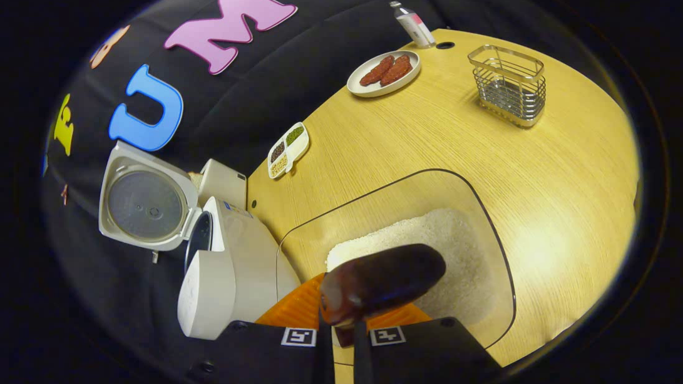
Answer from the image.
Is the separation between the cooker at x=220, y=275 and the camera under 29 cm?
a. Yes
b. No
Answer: a
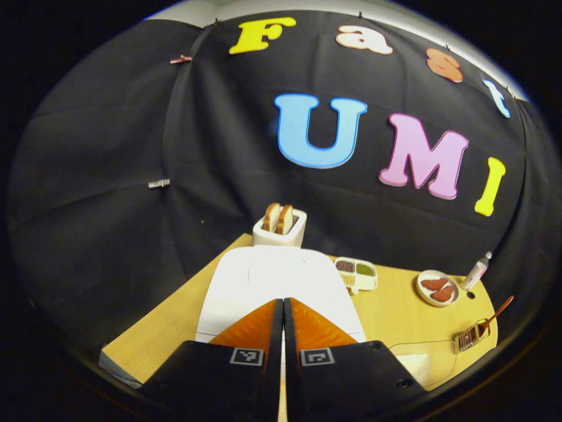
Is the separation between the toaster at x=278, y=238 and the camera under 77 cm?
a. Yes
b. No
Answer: a
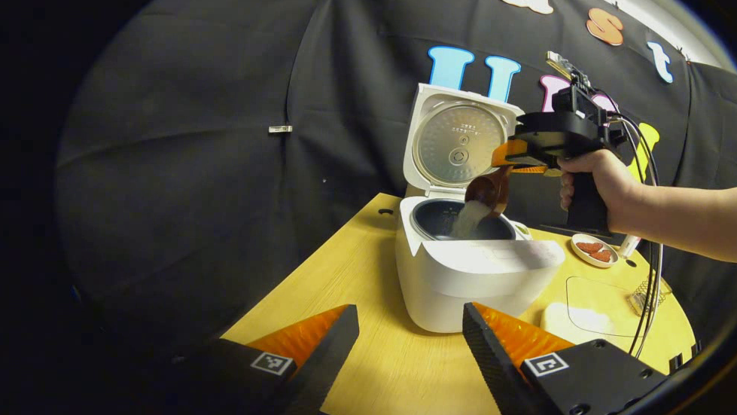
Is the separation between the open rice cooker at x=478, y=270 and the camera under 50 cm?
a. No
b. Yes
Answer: b
